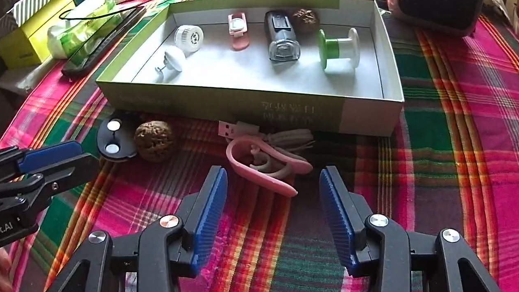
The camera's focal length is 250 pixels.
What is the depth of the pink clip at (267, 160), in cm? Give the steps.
Physical span ≈ 2.3 cm
Endpoints: (257, 184), (274, 147)
Span in the image = √((274 − 257)² + (184 − 147)²) = 41 px
Distance = focal length × physical span / span in the image = 250 × 2.3 / 41 = 14.0 cm
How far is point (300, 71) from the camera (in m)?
0.212
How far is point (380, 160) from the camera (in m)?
0.150
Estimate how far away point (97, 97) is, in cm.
22.7
